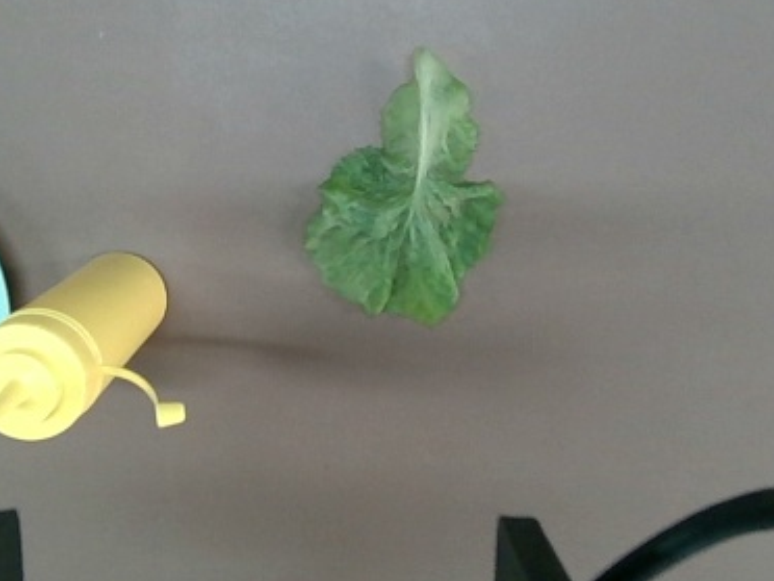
Q: With x increasing toward the image's left edge, which of the yellow mustard bottle @ x=65, y=348 or the green lettuce leaf has the smaller x?
A: the green lettuce leaf
Q: If the green lettuce leaf shifted slightly right in the frame, would the horizontal distance between the green lettuce leaf and the yellow mustard bottle @ x=65, y=348 shrink?
A: no
